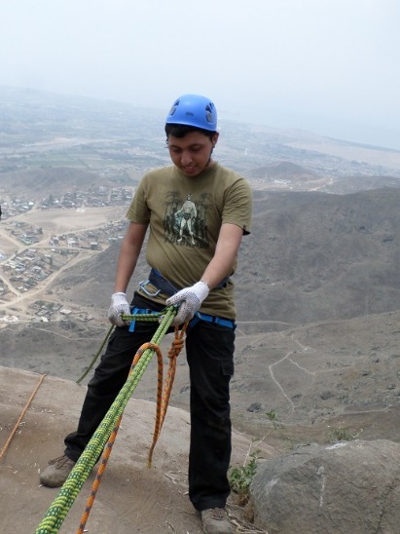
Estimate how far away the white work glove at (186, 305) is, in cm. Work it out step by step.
Opposite edges: (167, 304), (208, 285)
Actual span: about 17.4 cm
Apparent span = sqrt((208 - 167)^2 + (304 - 285)^2) = 45 px
Focal length: about 510 px
Depth = focal length * actual span / apparent span = 510 * 17.4 / 45 = 197.2 cm
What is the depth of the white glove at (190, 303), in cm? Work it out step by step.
Opposite edges: (166, 304), (208, 285)
Actual span: about 17.5 cm
Apparent span = sqrt((208 - 166)^2 + (304 - 285)^2) = 46 px
Depth = focal length * actual span / apparent span = 510 * 17.5 / 46 = 194.0 cm
